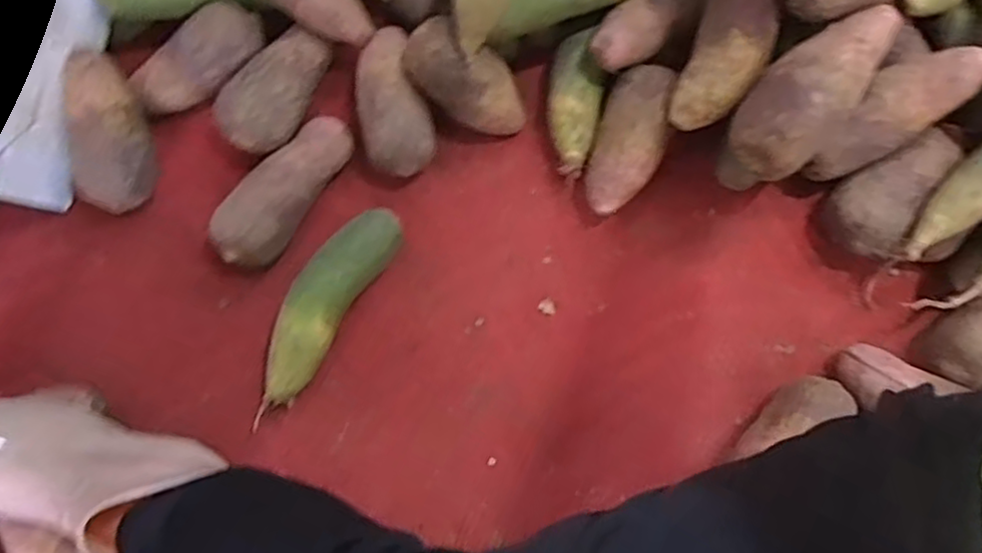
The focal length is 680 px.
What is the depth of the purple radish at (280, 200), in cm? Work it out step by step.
Edges: (343, 121), (223, 260)
Physical span ≈ 17.8 cm
Apparent span = sqrt((343 - 223)^2 + (260 - 121)^2) = 184 px
Depth = focal length * physical span / apparent span = 680 * 17.8 / 184 = 65.8 cm
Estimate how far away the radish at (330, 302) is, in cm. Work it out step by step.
Edges: (395, 213), (250, 429)
Physical span ≈ 24.4 cm
Apparent span = sqrt((395 - 250)^2 + (429 - 213)^2) = 260 px
Depth = focal length * physical span / apparent span = 680 * 24.4 / 260 = 63.8 cm
